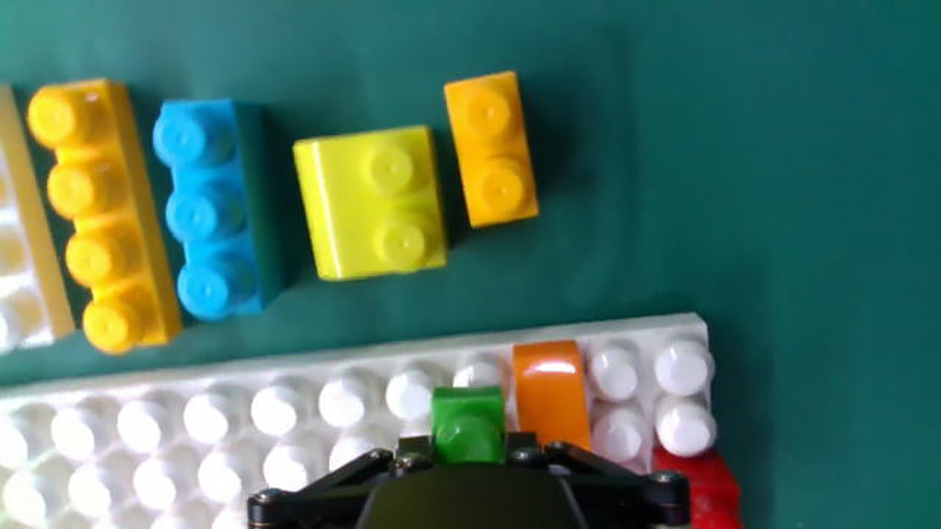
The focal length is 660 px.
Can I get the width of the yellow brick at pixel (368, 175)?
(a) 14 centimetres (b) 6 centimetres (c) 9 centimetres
b
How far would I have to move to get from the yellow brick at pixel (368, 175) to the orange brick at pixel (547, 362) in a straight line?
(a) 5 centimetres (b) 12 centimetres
b
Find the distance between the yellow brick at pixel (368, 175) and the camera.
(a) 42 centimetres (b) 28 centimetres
b
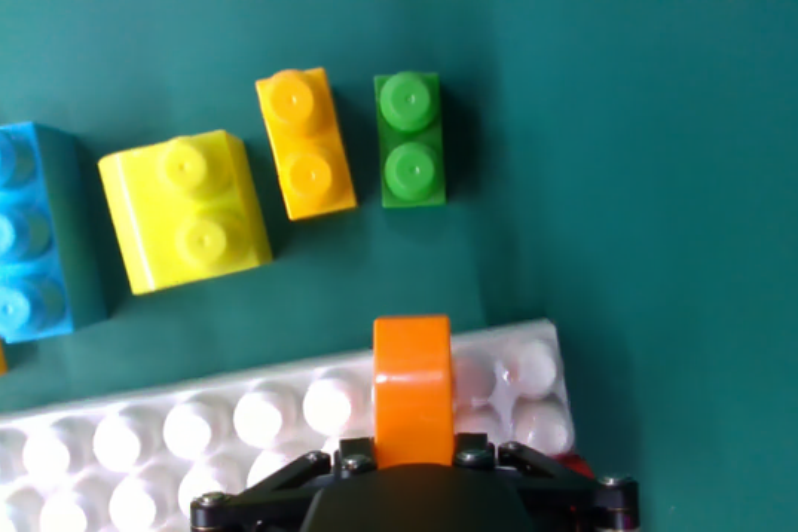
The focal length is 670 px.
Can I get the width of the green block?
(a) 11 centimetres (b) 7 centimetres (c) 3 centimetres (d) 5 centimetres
c
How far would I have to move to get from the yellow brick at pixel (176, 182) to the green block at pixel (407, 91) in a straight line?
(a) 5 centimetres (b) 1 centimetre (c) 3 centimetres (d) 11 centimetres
d
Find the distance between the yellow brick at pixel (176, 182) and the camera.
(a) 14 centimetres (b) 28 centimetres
b
